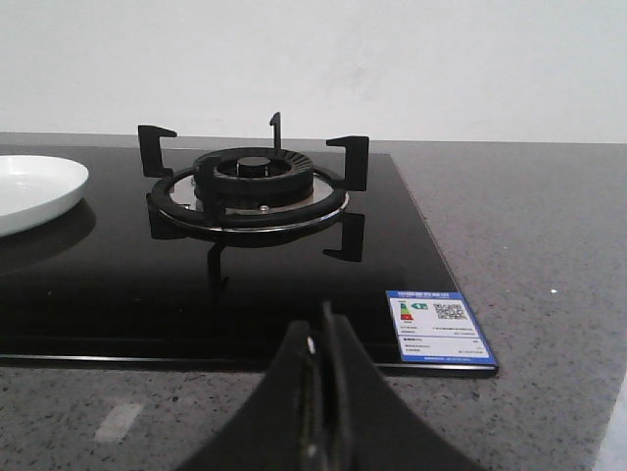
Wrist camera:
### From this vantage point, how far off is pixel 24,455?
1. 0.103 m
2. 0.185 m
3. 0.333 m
2.

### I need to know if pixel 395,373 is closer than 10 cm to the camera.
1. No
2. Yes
1.

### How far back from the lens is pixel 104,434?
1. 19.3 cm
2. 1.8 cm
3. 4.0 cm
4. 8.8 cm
1.

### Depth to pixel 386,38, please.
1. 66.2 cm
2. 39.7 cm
1.

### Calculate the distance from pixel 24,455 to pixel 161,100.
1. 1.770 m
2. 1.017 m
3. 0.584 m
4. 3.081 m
3.

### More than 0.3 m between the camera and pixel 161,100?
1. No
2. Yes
2.

